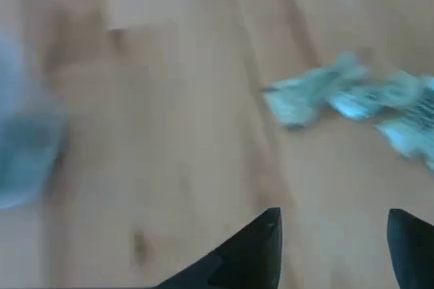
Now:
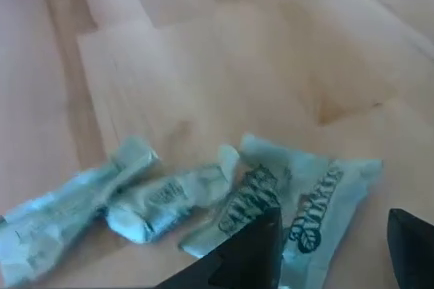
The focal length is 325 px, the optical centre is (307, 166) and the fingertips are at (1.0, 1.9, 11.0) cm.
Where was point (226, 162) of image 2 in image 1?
[410, 85]
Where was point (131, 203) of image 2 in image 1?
[352, 94]
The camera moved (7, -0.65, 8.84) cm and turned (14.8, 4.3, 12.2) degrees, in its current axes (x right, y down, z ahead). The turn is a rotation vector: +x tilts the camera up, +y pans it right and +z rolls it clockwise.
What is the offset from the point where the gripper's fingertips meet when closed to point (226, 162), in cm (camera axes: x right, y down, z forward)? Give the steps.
Match in image 1: (410, 85)
Lens distortion: small
Without the rotation = (410, 85) rotated by (-14.8, -4.3, -12.2) degrees = (371, 155)
Disparity in x = 371 - 226 = 145 px
Pixels from centre = 371 - 307 = 64 px
Depth = (focal length * move right - pixels from centre * move ahead) / disparity = (325 * 7 - 64 * 8.84) / 145 = (2275 - 565.76) / 145 = 1709.24 / 145 = 11.8 cm
Right of the camera = (x - centre x) * depth / focal length = (226 - 307) * 11.8 / 325 = -2.9 cm
Down from the camera = (y - centre y) * depth / focal length = (162 - 166) * 11.8 / 325 = -0.1 cm
From the fingertips = (right, down, depth) - fingertips = (-2.9, -0.1, 11.8) - (1.0, 1.9, 11.0) = (-3.9, -2.0, 0.8) cm
Between the fingers? maybe
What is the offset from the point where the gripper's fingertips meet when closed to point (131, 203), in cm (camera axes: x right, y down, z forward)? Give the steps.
Match in image 1: (352, 94)
Lens distortion: small
Without the rotation = (352, 94) rotated by (-14.8, -4.3, -12.2) degrees = (320, 174)
Disparity in x = 320 - 131 = 189 px
Pixels from centre = 320 - 307 = 13 px
Depth = (focal length * move right - pixels from centre * move ahead) / disparity = (325 * 7 - 13 * 8.84) / 189 = (2275 - 114.92) / 189 = 2160.08 / 189 = 11.4 cm
Right of the camera = (x - centre x) * depth / focal length = (131 - 307) * 11.4 / 325 = -6.2 cm
Down from the camera = (y - centre y) * depth / focal length = (203 - 166) * 11.4 / 325 = 1.3 cm
From the fingertips = (right, down, depth) - fingertips = (-6.2, 1.3, 11.4) - (1.0, 1.9, 11.0) = (-7.2, -0.6, 0.4) cm
Between the fingers? no
